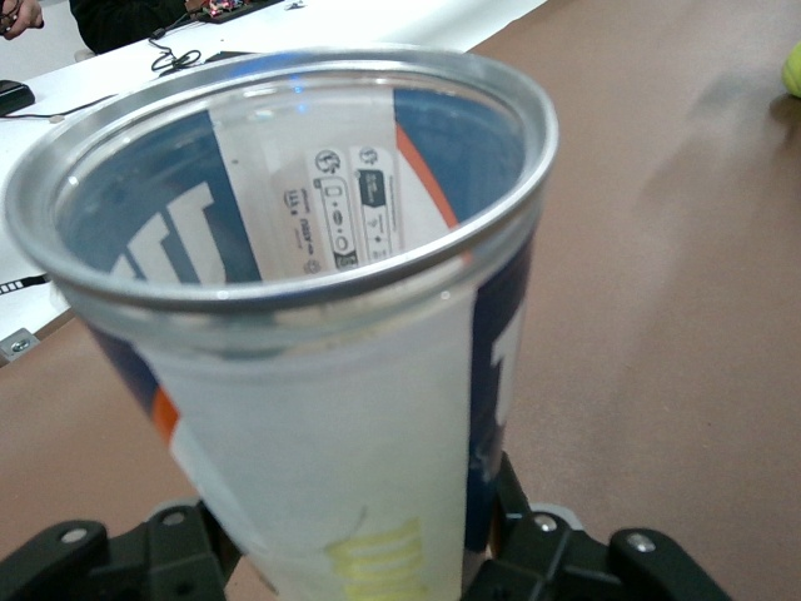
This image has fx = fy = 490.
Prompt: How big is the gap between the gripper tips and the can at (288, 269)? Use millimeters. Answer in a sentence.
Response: The can at (288, 269) sits 79 mm from the gripper's fingertips.

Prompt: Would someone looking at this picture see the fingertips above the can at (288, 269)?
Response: No.

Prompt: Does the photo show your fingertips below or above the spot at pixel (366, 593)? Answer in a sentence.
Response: In the photo, the fingertips are above the spot at pixel (366, 593).

